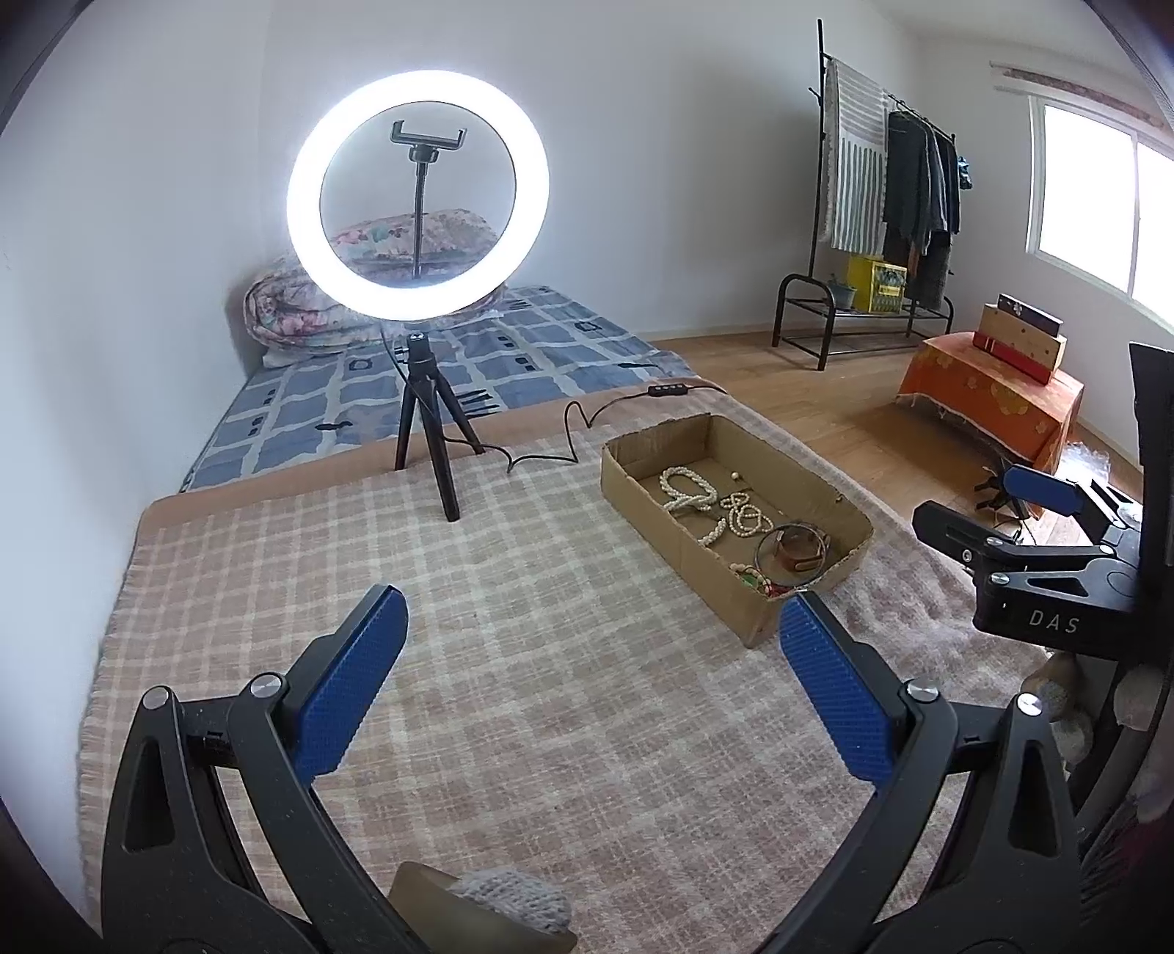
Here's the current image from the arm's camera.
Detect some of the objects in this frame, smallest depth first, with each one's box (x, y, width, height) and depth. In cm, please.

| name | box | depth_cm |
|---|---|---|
| white ring light | [286, 71, 264, 250] | 34.9 |
| brown bracelet | [775, 522, 55, 52] | 40.6 |
| cardboard box | [601, 414, 272, 233] | 54.4 |
| striped towel | [821, 59, 67, 197] | 148.0 |
| yellow box | [846, 255, 62, 58] | 179.3 |

